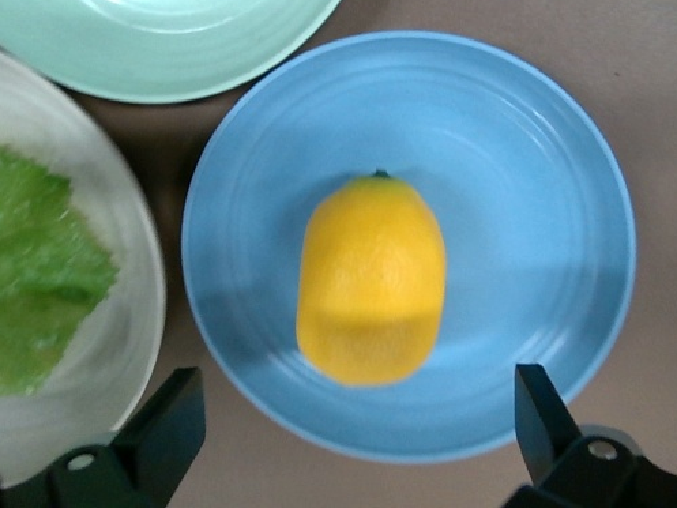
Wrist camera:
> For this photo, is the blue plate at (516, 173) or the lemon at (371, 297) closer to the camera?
The lemon, it seems.
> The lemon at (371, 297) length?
Maybe 8.4 cm.
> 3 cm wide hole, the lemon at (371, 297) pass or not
No
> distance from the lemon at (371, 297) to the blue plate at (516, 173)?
Around 8.7 cm, point to point.
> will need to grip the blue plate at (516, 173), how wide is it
About 19.2 cm across.
